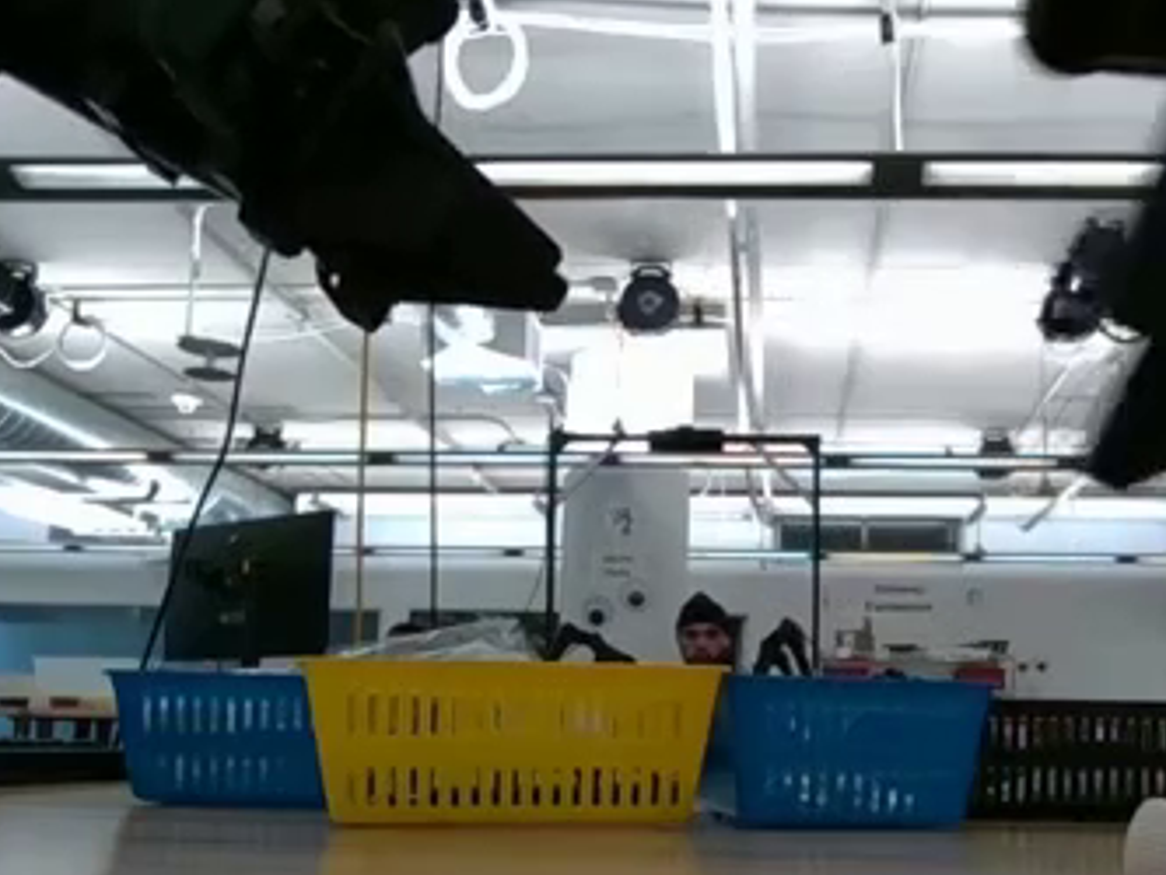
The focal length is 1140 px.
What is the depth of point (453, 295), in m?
0.39
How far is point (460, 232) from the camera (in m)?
0.35
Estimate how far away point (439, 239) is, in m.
0.34
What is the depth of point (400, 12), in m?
0.38
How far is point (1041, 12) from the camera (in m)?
0.25
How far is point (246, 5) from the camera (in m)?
0.28
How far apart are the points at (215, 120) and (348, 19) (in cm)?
9.9
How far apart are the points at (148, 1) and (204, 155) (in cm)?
7.1
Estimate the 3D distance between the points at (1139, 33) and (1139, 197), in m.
0.10
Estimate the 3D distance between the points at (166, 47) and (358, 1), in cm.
10.8
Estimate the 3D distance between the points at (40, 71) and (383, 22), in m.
0.12
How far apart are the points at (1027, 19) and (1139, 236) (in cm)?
11.0
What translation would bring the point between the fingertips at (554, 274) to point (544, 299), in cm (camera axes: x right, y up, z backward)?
-0.5, -0.5, -1.2
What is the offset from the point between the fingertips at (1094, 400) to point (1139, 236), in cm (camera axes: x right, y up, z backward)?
0.0, 2.1, 2.1
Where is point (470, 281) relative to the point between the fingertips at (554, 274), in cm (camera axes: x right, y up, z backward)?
-3.0, 0.1, -1.3
